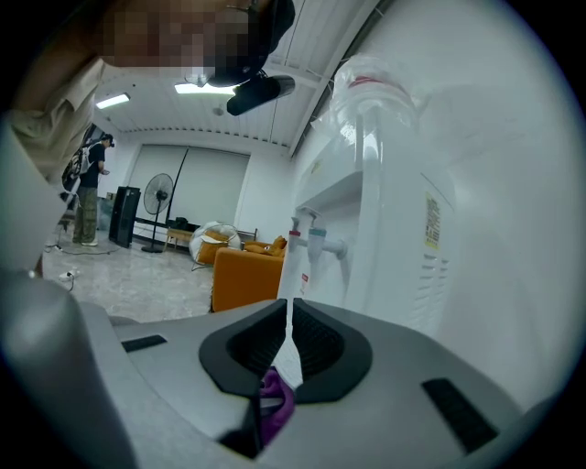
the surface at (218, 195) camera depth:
2.99 meters
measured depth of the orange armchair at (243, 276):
0.76 meters
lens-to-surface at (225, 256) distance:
0.73 meters
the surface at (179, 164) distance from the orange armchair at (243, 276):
3.86 meters
